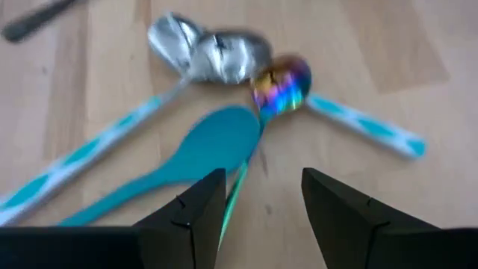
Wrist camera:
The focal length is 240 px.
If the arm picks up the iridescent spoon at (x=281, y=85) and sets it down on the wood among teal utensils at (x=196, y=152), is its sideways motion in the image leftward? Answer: yes
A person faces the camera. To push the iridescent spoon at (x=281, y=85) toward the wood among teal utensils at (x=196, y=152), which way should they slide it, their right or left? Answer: right
